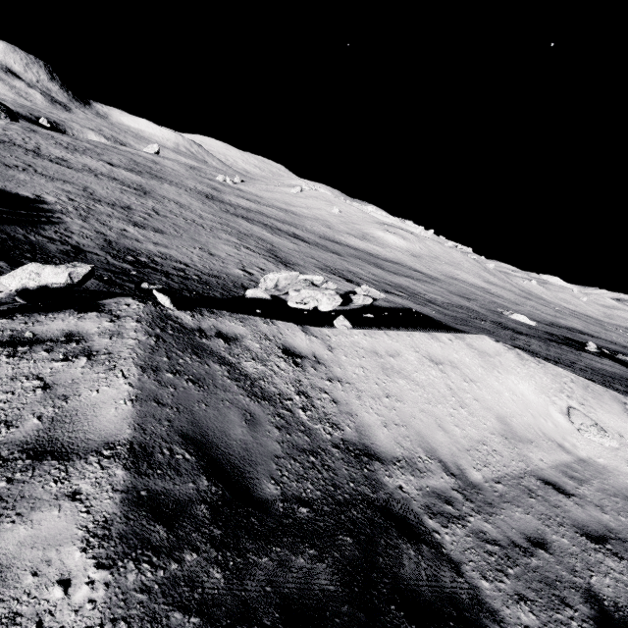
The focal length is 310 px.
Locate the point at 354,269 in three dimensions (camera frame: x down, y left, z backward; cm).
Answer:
(-714, -651, -5022)

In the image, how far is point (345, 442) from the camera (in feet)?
16.6

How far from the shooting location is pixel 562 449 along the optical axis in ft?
24.4

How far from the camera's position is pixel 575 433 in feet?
26.5

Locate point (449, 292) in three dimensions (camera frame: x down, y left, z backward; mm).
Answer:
(-4260, -27443, -63406)

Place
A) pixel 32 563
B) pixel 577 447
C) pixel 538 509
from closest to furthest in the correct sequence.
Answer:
pixel 32 563
pixel 538 509
pixel 577 447

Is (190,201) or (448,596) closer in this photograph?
(448,596)

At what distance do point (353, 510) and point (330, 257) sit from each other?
164 ft

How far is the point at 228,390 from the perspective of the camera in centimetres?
466

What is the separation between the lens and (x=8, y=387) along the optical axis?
11.9ft

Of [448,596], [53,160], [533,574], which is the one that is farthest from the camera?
[53,160]

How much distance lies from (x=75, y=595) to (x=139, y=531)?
1.65 feet

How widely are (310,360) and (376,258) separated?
230 ft

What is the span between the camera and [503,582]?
3.88 metres

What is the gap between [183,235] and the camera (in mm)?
32875

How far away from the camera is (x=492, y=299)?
78.4 m

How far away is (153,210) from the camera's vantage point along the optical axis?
39.0 meters

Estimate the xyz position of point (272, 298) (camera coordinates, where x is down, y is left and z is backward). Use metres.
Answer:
(-0.55, 1.51, -11.40)

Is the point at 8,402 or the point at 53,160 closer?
the point at 8,402

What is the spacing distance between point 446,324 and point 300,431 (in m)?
31.8

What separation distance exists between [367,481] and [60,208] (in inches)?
1342

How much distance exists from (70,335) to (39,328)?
0.56 metres
